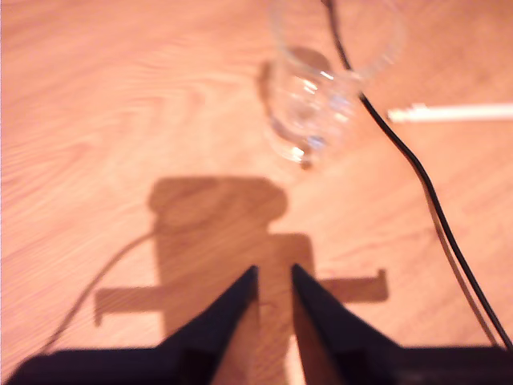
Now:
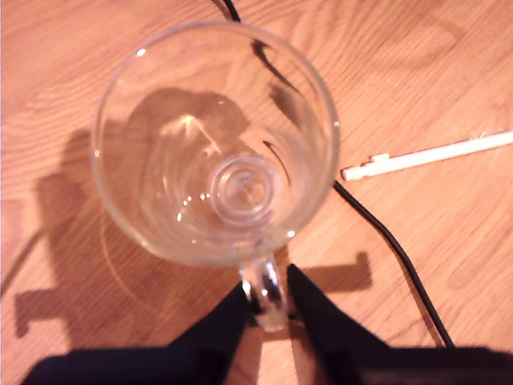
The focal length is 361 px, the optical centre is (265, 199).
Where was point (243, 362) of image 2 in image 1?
on the gripper
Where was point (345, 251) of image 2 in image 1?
[380, 170]
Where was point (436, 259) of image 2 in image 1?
[454, 189]
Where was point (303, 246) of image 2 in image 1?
[348, 161]
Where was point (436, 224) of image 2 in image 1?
[459, 163]
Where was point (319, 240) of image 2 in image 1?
[361, 159]
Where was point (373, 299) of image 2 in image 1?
[397, 207]
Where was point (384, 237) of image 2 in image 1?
[413, 165]
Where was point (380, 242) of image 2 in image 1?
[409, 168]
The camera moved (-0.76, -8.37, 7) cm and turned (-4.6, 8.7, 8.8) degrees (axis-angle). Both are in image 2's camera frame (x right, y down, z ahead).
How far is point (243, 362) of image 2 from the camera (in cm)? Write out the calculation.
In image 1: it moves with the camera, so can't triangulate
Estimated depth ~ 9.2 cm
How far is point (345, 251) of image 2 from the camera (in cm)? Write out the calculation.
In image 1: (380, 170)
Lens distortion: small
Corrected for the turn = (380, 170) rotated by (4.6, -8.7, -8.8) degrees = (315, 129)
Parallax in y = 129 - 251 = -122 px
Pixels from centre = 129 - 199 = -70 px
Depth = (focal length * move down - pixels from centre * move ahead) / parallax = (361 * (-8.37) - (-70) * 7) / (-122) = (-3021.57 - (-490)) / (-122) = -2531.57 / (-122) = 20.8 cm
